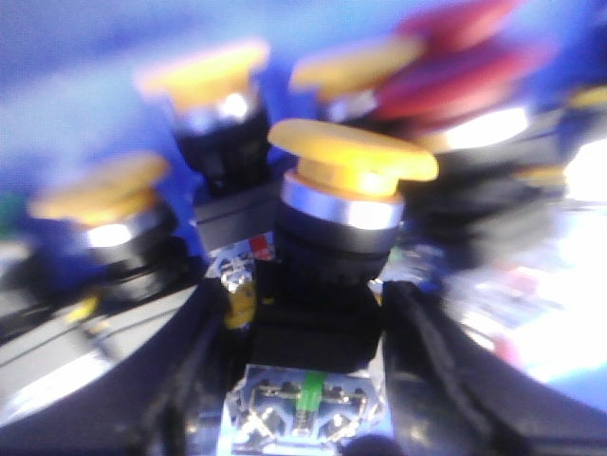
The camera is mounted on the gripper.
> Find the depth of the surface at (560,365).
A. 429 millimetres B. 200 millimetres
B
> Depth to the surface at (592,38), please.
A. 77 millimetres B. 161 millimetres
B
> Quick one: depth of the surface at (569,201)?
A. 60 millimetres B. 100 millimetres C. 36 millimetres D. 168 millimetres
D
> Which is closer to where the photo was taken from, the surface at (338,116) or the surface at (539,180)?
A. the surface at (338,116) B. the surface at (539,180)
A
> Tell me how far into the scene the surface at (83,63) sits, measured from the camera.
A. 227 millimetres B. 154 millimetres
B
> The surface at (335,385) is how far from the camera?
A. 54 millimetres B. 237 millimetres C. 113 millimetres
C
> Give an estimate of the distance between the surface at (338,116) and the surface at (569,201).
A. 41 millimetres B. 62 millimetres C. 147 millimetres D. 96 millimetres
D
